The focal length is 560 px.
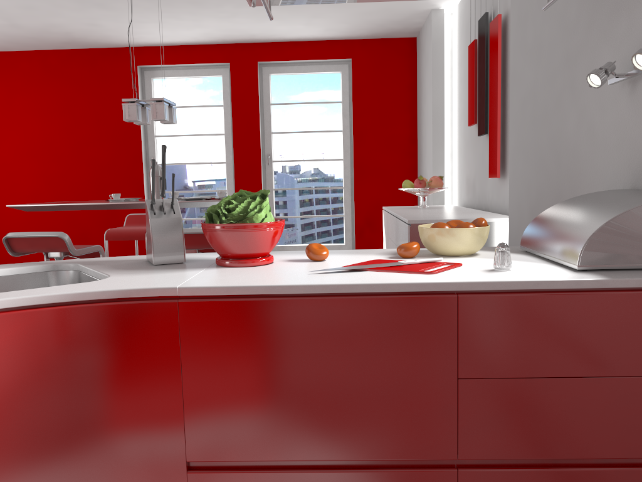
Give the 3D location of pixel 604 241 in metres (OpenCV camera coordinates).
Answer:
(0.64, 0.00, 1.25)

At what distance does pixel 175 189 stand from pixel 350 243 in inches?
80.7

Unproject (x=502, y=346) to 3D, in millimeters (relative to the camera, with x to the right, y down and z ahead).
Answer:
(388, 226, 1189)

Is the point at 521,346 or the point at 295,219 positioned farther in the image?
the point at 295,219

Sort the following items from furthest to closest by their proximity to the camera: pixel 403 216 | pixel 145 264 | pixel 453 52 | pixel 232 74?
pixel 232 74
pixel 453 52
pixel 403 216
pixel 145 264

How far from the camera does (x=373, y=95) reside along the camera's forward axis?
5928mm

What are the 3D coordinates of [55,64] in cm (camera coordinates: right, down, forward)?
(-287, -190, 601)

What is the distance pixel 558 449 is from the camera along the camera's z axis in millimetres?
1208

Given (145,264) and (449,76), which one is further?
(449,76)

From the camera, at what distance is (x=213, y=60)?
5945 mm

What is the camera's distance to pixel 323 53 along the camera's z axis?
5900 mm

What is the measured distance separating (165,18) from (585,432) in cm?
490

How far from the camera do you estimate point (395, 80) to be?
19.4ft

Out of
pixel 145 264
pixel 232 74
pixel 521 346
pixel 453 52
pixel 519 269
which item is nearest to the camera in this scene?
pixel 521 346

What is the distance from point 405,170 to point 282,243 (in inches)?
62.4

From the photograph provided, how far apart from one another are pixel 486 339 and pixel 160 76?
18.7ft

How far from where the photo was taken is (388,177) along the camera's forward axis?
601 centimetres

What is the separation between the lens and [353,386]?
121 centimetres

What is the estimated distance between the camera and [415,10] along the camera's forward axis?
493 cm

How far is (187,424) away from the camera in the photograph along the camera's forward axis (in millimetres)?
1231

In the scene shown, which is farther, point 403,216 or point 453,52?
point 453,52

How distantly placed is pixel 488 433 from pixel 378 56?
5.25 metres

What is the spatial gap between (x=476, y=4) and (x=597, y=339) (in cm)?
363
